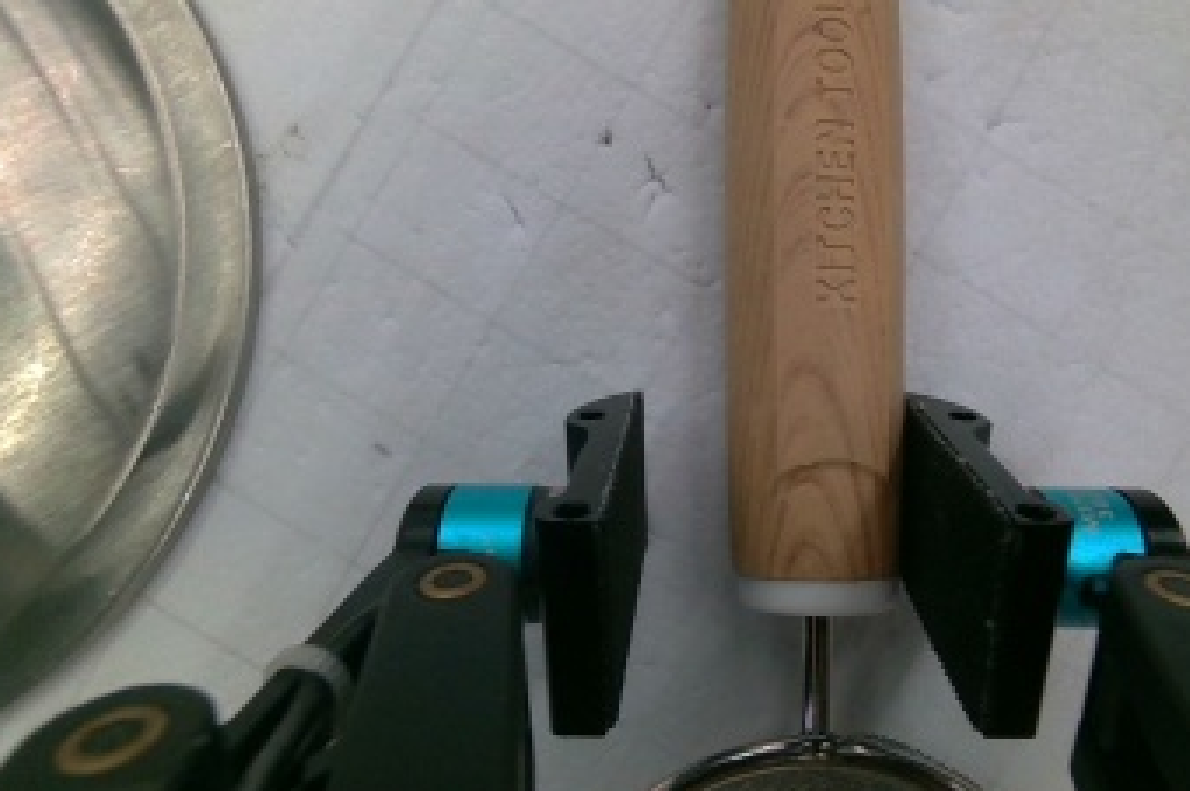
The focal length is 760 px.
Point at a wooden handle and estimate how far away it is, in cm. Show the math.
Pixel: (813, 47)
Edges: (729, 292), (901, 292)
Apparent size = 901 - 729 = 172 px
Physical size ≈ 2.2 cm
Distance from the camera = focal length × physical size / apparent size = 760 × 2.2 / 172 = 9.7 cm
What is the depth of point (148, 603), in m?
0.106
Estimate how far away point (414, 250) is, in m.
0.108
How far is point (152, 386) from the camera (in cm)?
10.6
